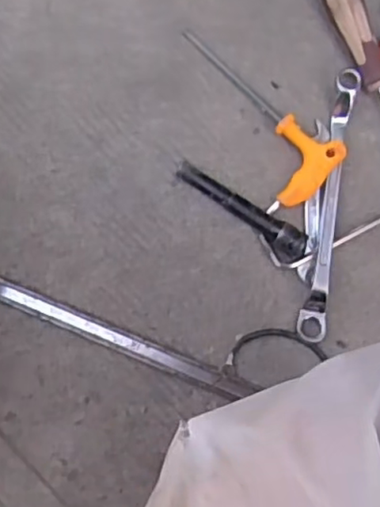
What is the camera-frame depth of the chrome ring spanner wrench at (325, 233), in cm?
52.7
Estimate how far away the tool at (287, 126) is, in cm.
52.7
